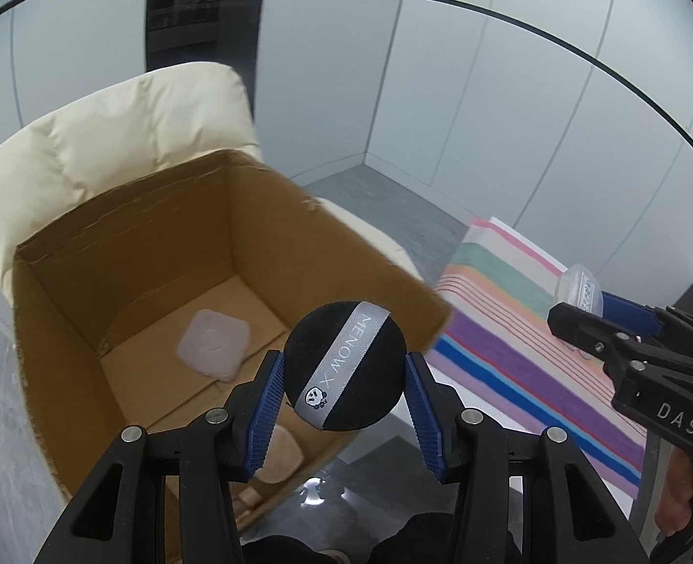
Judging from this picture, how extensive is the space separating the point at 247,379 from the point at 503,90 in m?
1.33

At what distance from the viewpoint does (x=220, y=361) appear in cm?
33.4

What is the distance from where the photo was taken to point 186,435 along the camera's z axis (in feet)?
0.20

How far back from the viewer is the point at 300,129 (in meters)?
1.13

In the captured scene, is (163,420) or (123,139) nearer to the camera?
(163,420)

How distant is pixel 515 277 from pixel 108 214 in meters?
0.65

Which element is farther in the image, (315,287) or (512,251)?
(512,251)

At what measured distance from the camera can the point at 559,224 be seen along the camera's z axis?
106.3cm

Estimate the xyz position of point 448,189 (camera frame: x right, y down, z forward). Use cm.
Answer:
(51.1, -46.1, 138.9)

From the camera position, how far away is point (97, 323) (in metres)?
0.29

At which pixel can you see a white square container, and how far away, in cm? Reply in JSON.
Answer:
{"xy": [214, 344], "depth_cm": 34.3}

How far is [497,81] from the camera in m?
0.92

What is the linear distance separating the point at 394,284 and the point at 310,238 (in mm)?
97

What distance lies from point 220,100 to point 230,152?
19.6 centimetres

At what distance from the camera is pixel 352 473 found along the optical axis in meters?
0.65

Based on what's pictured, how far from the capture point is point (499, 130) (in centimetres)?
104.6

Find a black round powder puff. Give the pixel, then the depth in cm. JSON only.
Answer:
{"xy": [344, 366], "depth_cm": 11.3}

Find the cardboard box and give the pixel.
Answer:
(76, 344)

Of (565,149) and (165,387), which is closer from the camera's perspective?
(165,387)

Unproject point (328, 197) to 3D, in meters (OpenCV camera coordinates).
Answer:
(-0.085, -0.394, 1.367)
